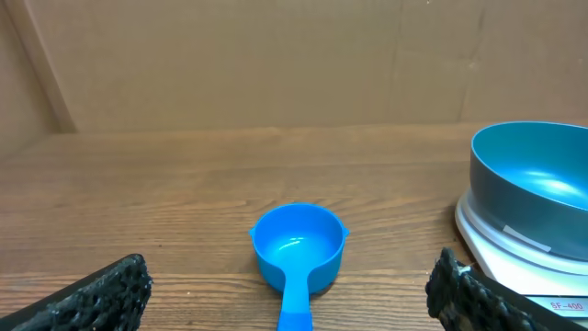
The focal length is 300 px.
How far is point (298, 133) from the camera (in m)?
0.582
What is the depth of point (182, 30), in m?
0.532
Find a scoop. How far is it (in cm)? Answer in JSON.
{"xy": [299, 247], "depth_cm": 31.6}
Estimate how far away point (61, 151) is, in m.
0.567
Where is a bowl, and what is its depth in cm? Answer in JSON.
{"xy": [538, 179], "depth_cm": 33.6}
